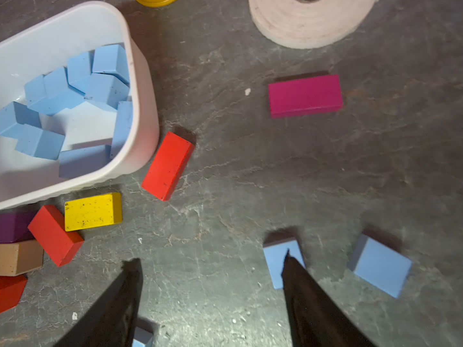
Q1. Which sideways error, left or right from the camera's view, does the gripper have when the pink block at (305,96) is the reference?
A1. left

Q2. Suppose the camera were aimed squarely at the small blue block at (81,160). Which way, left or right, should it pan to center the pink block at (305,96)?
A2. right

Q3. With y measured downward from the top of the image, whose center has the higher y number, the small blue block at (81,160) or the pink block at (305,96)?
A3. the small blue block

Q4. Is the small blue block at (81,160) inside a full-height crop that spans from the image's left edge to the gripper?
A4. yes

